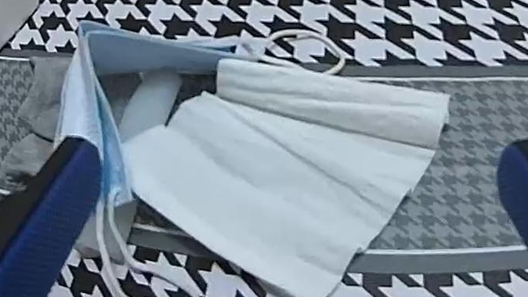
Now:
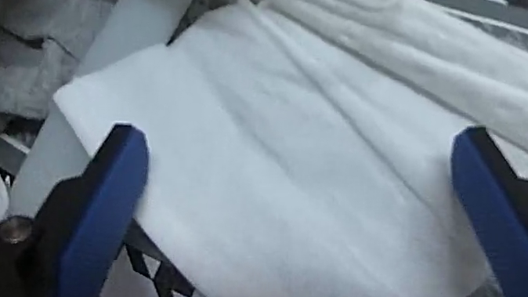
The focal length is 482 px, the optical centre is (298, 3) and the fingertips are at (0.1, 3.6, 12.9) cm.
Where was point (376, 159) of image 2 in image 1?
[307, 165]
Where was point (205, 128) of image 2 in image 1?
[200, 167]
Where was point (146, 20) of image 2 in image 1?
[150, 112]
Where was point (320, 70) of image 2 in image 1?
[262, 124]
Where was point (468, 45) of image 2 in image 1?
[348, 90]
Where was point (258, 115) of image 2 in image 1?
[229, 155]
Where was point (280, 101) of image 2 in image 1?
[240, 144]
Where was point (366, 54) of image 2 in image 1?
[286, 111]
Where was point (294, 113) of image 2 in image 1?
[251, 149]
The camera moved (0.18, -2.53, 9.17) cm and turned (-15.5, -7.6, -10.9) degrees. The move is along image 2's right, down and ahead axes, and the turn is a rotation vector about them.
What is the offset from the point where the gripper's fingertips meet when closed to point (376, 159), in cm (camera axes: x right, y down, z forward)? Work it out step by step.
In image 1: (307, 165)
Lens distortion: small
Corrected for the turn = (307, 165) rotated by (15.5, 7.6, 10.9) degrees = (352, 35)
Shift in y = 35 − 159 = -124 px
Pixels from centre = 35 − 3 = 32 px
Depth = (focal length × move down − pixels from centre × move ahead) ÷ shift = (482 × (-2.53) − 32 × 9.17) ÷ (-124) = (-1219.46 − 293.44) ÷ (-124) = -1512.9 ÷ (-124) = 12.2 cm
Right of the camera ≈ 2.1 cm
Down from the camera ≈ 4.1 cm
Offset = (right, down, depth) − fingertips = (2.1, 4.1, 12.2) − (0.1, 3.6, 12.9) = (2.0, 0.5, -0.7) cm
Is that point where the fingertips would close? yes
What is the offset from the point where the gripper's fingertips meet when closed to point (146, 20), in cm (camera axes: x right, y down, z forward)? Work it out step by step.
In image 1: (150, 112)
Lens distortion: too large to triangulate
Depth ≈ 14.9 cm
Right of the camera ≈ -4.9 cm
Down from the camera ≈ 0.5 cm
Offset = (right, down, depth) − fingertips = (-4.9, 0.5, 14.9) − (0.1, 3.6, 12.9) = (-5.0, -3.1, 2.0) cm
Is that point where the fingertips would close? no
